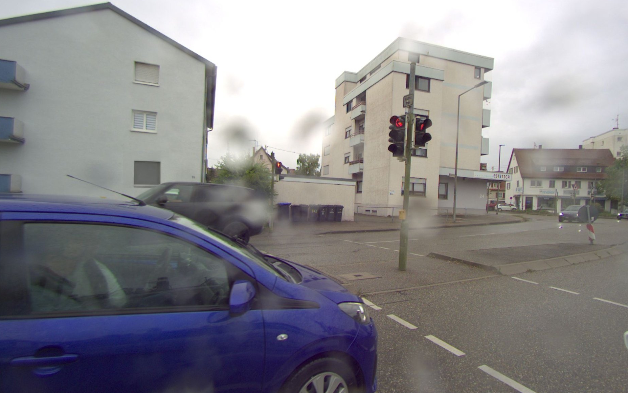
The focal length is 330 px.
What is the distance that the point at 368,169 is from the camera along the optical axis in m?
31.3

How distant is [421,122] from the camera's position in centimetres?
682

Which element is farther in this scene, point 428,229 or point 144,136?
point 144,136

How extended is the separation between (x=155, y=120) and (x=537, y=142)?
75.8m

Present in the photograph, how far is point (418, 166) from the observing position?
29.0 metres

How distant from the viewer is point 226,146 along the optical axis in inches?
2458

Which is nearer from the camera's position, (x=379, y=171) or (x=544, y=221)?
(x=544, y=221)

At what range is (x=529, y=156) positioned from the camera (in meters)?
68.1

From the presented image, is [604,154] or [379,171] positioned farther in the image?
[604,154]

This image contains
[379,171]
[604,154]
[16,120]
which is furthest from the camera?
[604,154]

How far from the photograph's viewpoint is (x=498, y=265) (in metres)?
7.05

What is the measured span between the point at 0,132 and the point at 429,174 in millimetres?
28492

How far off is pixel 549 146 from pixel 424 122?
78.7 meters

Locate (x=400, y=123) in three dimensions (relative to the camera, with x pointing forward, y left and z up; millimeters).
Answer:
(6708, -1733, 1408)

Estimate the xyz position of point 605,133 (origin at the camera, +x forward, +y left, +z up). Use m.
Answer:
(66.97, -59.04, 12.32)

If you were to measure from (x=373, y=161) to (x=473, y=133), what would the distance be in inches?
437

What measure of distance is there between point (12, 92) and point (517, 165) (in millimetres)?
75581

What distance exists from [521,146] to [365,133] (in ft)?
179

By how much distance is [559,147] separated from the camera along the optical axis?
225 ft

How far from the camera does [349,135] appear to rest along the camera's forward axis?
35.1 meters

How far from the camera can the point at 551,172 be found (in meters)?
64.5

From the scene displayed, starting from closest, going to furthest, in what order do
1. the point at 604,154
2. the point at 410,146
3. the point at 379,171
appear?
the point at 410,146 → the point at 379,171 → the point at 604,154

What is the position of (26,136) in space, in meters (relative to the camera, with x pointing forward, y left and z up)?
(17.37, 14.79, 2.97)
